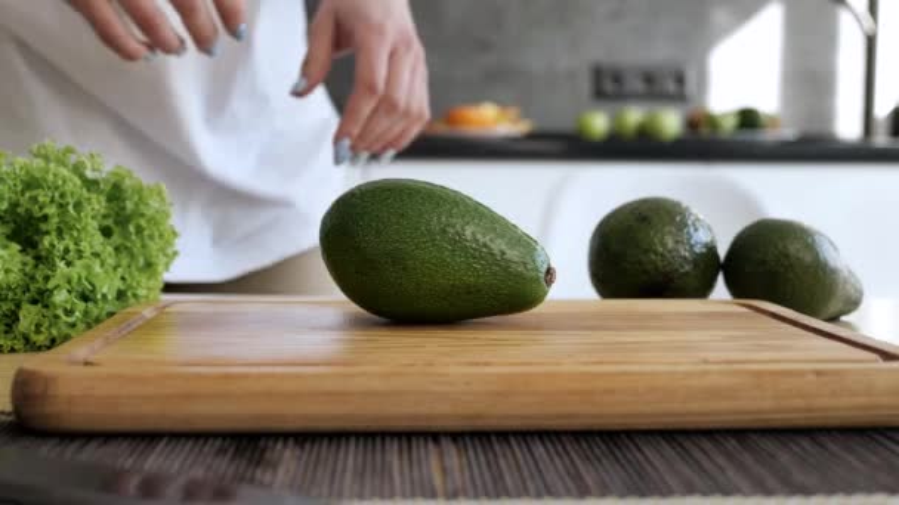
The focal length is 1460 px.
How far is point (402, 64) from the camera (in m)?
1.743
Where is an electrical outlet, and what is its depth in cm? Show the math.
Location: (640, 81)
Edges: (593, 80), (688, 83)
Size in pixels = sqrt((688 - 593)^2 + (83 - 80)^2) = 95 px
Physical size: about 22.5 cm
Distance from the camera = focal length * physical size / size in pixels = 1460 * 22.5 / 95 = 345.8 cm
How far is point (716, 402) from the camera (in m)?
1.304
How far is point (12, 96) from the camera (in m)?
1.840
